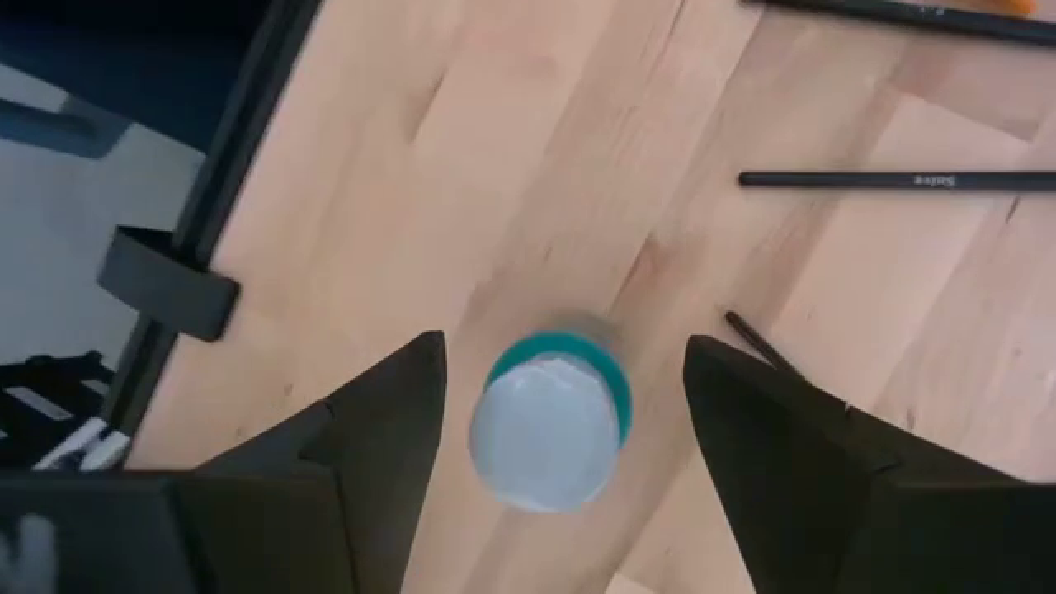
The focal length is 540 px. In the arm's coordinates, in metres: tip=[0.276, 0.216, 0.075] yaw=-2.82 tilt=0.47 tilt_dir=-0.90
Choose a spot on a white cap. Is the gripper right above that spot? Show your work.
White cap: at (550, 419)
Where the gripper would land: (575, 390)
Error right in the picture ≈ -0.003 m
Error up in the picture ≈ -0.004 m
Picture right, in the arm's axes = (cos(yaw), sin(yaw)) = (cos(-2.82), sin(-2.82)) = (-0.949, -0.316)
Picture up, in the arm's axes = (-sin(yaw), cos(yaw)) = (0.316, -0.949)
Move = error right · picture right + error up · picture up = -0.003 · (-0.949, -0.316) + (-0.004) · (0.316, -0.949) = (0.002, 0.005) m
New position = tip + move = (0.276, 0.216) + (0.002, 0.005) = (0.278, 0.221) m
Length of the move = √(0.002² + 0.005²) = 0.005 m
Lined up (within 0.02 m)? 0.005 < 0.02, so yes
